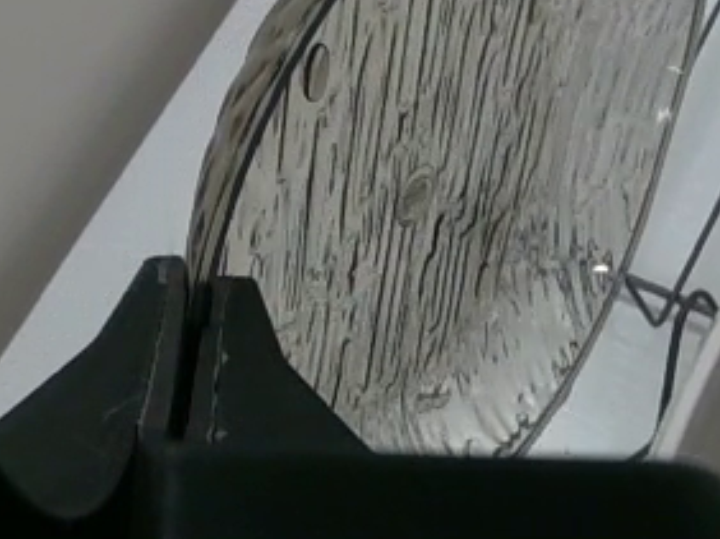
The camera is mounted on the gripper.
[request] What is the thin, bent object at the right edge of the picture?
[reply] A dark wire, possibly part of a rack
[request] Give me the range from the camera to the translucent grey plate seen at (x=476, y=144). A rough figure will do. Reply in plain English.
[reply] Approximately 19 cm.
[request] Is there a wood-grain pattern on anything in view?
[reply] Yes, on the plate.
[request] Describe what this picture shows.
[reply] A dark gripper's jaws are at the rim of a grey wood-grain patterned plate, with a piece of bent dark wire to the right and a pale surface behind.
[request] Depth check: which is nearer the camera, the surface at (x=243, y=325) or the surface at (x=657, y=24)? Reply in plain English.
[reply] The surface at (x=243, y=325) is closest.
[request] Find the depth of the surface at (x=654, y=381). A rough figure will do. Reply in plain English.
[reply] Depth: 36 cm.
